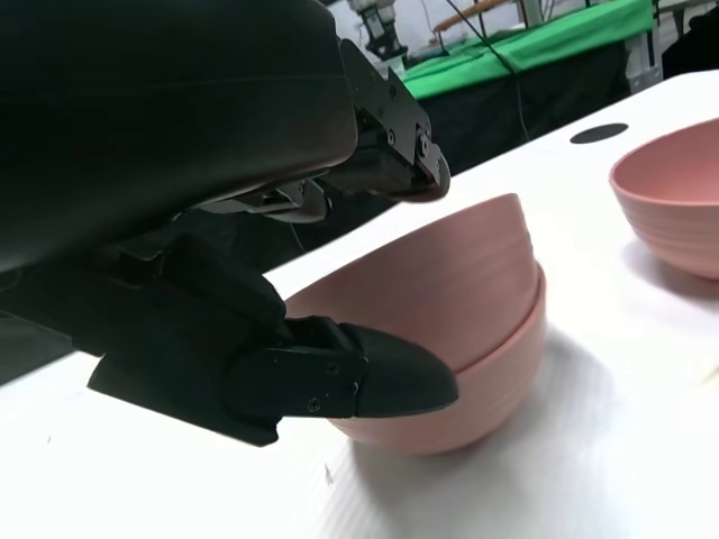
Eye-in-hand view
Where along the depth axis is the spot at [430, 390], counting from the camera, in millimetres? Looks like 115mm.
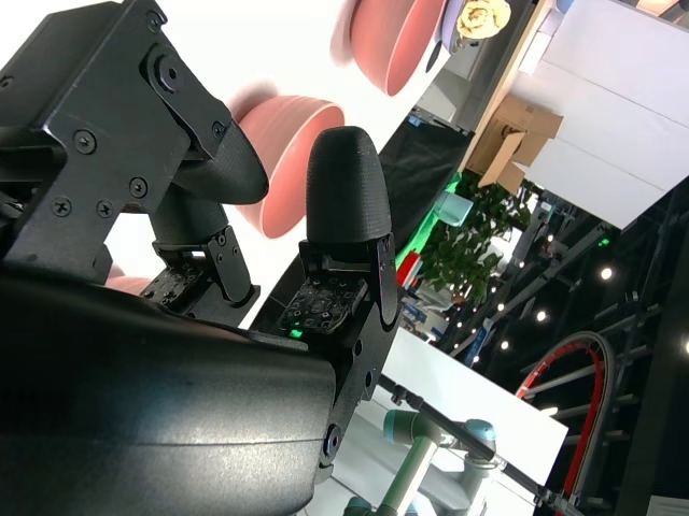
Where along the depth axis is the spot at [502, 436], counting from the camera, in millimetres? Looks like 1961mm.
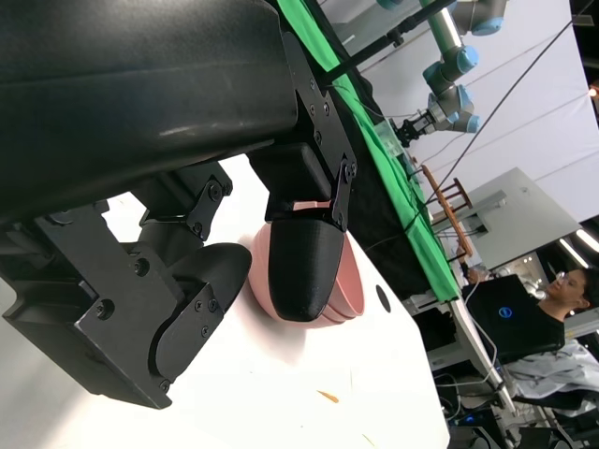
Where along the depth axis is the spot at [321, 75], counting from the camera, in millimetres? Looks like 929mm.
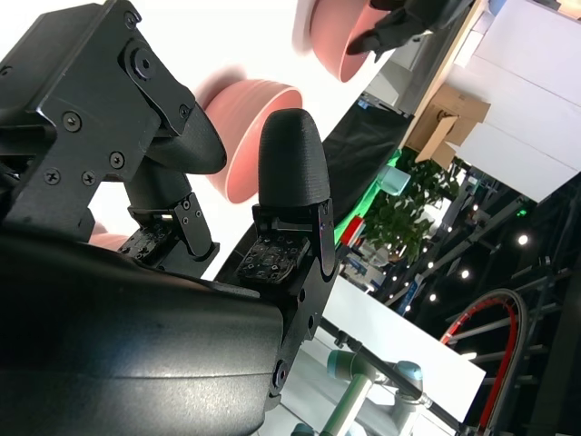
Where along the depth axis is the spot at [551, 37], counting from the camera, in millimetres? Looks like 1758mm.
